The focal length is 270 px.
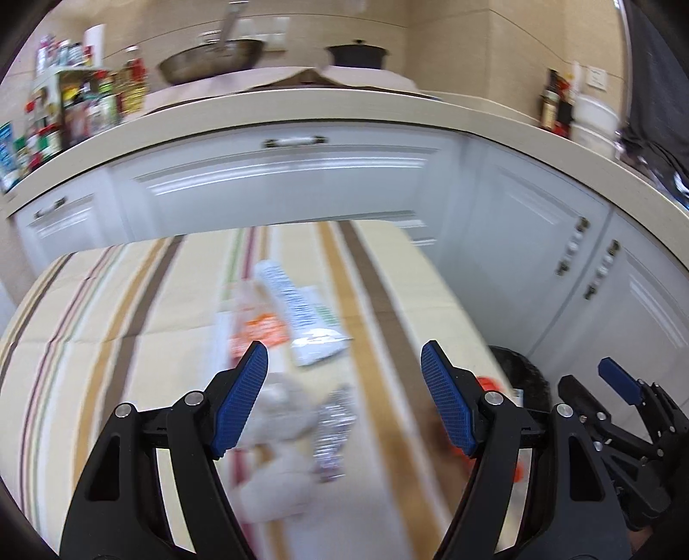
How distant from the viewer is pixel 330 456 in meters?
0.14

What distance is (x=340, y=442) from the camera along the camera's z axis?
16.7cm

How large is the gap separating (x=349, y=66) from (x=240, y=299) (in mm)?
717

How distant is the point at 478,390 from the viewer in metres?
0.08

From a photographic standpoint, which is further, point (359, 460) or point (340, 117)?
point (340, 117)

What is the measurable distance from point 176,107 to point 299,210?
335 millimetres

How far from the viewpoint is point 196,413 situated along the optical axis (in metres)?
0.07

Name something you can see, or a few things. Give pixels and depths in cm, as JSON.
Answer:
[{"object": "striped tablecloth", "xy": [129, 309], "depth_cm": 25.2}, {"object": "white wrapper", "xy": [302, 315], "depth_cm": 23.6}]

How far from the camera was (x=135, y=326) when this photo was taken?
0.23m

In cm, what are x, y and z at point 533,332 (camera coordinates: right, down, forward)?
(41.1, 11.8, 46.6)

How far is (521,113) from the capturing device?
23.17 inches

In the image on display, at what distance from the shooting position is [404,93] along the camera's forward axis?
0.46m

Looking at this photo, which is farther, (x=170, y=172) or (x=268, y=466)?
(x=170, y=172)

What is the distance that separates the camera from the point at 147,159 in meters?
0.36

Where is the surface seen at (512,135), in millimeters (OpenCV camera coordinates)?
(335, -286, 400)

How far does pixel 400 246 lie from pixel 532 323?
36.7 cm

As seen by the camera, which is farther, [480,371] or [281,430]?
[480,371]

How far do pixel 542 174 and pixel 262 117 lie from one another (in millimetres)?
532
